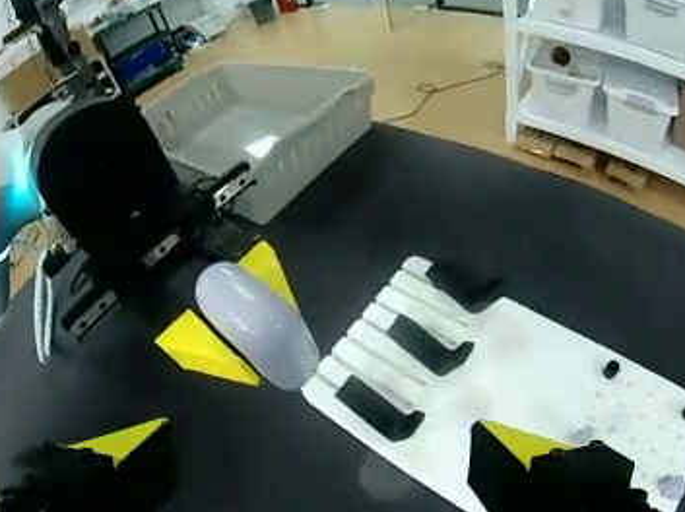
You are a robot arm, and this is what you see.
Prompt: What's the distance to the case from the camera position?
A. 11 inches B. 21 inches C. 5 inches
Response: C

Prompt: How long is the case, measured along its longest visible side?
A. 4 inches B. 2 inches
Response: B

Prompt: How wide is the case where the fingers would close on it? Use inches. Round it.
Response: 1 inch.

